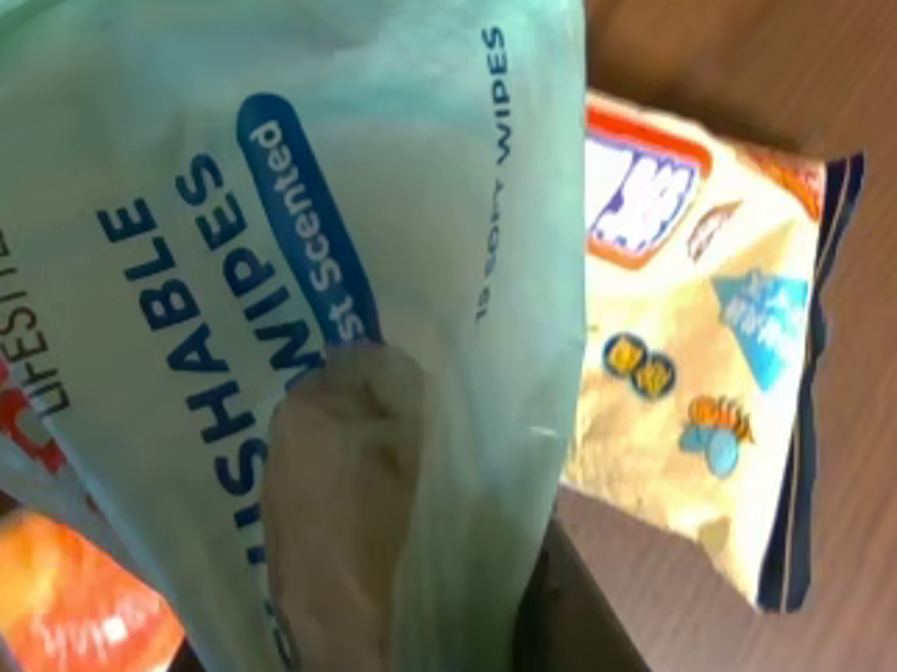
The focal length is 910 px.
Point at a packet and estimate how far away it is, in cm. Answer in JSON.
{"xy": [717, 216], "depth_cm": 21.5}
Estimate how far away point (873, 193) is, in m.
0.287
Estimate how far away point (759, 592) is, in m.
0.210
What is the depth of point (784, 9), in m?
0.287
